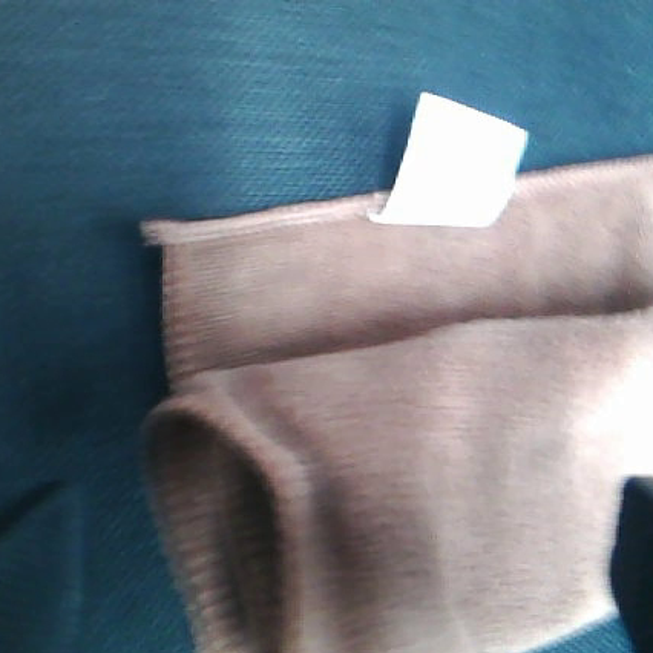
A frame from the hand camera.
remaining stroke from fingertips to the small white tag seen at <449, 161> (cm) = 9.2
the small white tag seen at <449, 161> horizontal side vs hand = right
